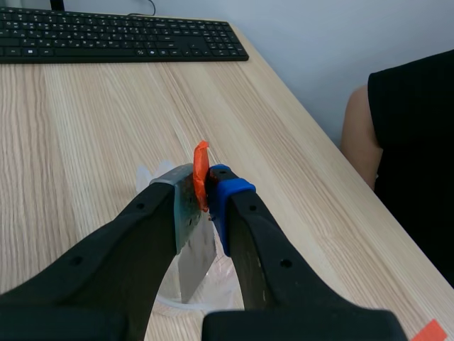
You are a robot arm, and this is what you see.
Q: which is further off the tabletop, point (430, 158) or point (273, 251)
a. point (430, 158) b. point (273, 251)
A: b. point (273, 251)
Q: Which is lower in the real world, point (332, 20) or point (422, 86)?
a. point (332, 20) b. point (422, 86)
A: a. point (332, 20)
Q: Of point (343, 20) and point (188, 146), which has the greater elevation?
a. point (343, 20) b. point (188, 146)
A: a. point (343, 20)
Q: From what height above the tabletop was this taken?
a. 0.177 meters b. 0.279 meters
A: b. 0.279 meters
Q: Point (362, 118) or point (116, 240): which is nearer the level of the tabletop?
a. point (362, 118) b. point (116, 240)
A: a. point (362, 118)
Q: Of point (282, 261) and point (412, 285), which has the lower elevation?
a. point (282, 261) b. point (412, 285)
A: b. point (412, 285)
